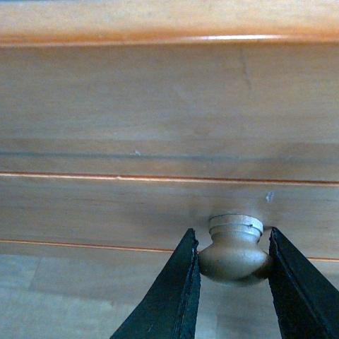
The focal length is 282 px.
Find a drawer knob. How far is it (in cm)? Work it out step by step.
Position in the image: (235, 250)
Edge pixels: (235, 214), (235, 285)
Span in pixels = 285 − 214 = 71 px
Physical span ≈ 2.1 cm
Depth = focal length × physical span / span in pixels = 282 × 2.1 / 71 = 8.3 cm
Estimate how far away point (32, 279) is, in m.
0.42
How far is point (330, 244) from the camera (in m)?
0.10
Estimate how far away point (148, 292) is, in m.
0.07
